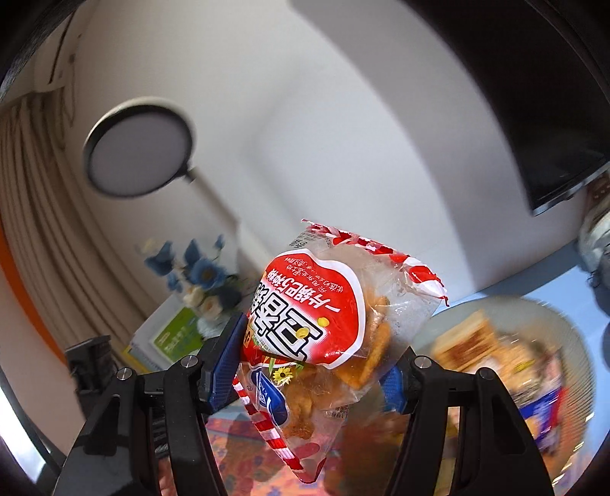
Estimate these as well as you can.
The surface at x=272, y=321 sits 9.1 cm from the camera.
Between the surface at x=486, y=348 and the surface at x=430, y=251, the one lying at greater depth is the surface at x=430, y=251.
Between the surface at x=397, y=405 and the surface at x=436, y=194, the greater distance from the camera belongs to the surface at x=436, y=194.
